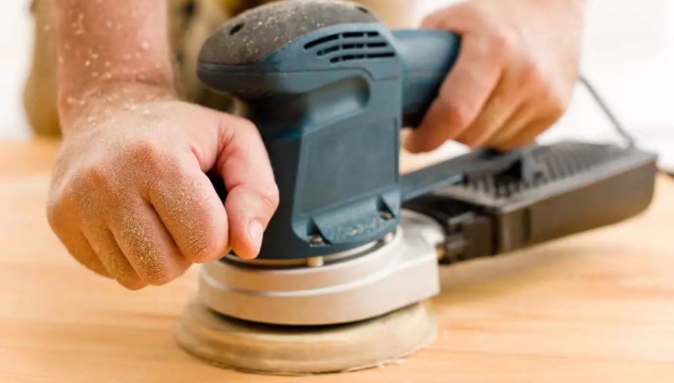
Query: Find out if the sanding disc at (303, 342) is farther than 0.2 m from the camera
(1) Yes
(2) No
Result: 1
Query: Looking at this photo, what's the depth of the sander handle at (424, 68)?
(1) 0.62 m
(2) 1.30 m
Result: 1
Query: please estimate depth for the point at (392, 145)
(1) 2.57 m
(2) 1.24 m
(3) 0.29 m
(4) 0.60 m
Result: 4
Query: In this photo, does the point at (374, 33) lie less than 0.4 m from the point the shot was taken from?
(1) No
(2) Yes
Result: 1
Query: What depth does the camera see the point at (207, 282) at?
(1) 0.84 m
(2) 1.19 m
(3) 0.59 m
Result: 3
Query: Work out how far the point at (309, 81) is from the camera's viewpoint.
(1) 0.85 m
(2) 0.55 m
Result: 2
